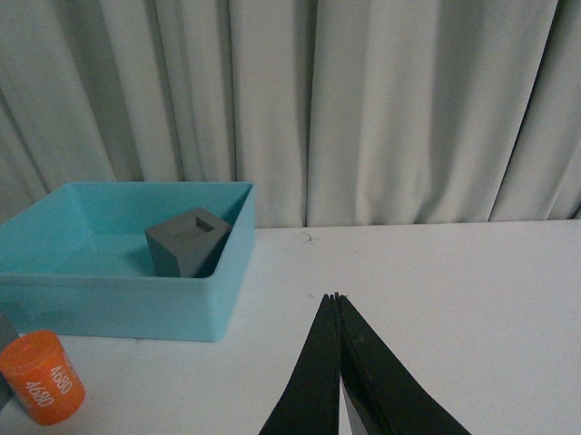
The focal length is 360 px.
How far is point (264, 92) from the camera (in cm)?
51.1
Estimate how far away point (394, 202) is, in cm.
61.6
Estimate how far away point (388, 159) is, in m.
0.577
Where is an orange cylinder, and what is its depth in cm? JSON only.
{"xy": [37, 369], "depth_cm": 31.1}
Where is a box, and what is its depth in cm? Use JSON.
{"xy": [100, 221], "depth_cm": 61.3}
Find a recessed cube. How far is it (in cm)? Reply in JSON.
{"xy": [186, 244], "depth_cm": 46.1}
